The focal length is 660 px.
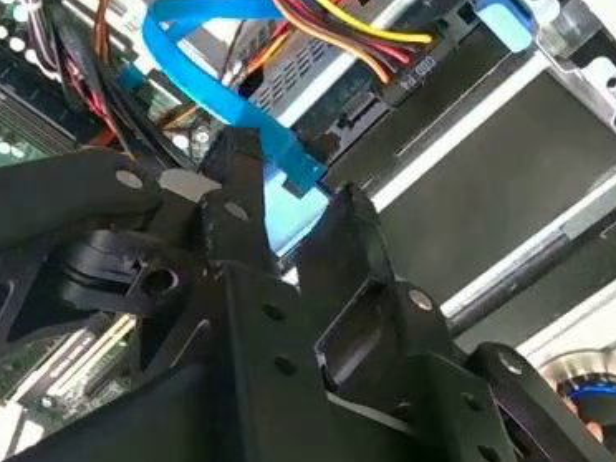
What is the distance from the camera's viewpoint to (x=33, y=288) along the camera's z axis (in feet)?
0.326

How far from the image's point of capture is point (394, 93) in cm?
18.3

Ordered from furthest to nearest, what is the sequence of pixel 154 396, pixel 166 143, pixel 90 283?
pixel 166 143 > pixel 90 283 > pixel 154 396

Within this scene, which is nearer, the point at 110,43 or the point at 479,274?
the point at 479,274

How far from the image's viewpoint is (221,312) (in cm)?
8.6

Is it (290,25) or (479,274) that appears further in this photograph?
(290,25)

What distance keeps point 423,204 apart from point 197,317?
0.724ft

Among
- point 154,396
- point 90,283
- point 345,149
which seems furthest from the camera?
point 345,149

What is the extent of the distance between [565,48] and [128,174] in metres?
0.137

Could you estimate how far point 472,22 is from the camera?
184mm

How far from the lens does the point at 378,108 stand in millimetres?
196

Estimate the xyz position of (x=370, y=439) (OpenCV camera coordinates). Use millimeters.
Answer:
(8, 27, 87)

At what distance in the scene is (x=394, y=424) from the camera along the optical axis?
0.092 meters

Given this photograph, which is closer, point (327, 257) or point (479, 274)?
point (327, 257)

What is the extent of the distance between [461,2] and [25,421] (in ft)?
1.296

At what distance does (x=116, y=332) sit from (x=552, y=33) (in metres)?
0.303

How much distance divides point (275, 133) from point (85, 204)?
65mm

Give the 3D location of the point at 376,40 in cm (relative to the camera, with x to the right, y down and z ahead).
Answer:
(1.8, -5.1, 18.0)

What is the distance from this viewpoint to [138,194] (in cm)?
10.7

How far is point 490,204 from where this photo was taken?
0.856 ft

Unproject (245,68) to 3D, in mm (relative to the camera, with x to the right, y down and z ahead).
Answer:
(-25, -65, 263)

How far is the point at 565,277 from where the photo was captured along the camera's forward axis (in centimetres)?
20.7

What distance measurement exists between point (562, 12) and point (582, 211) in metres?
0.058
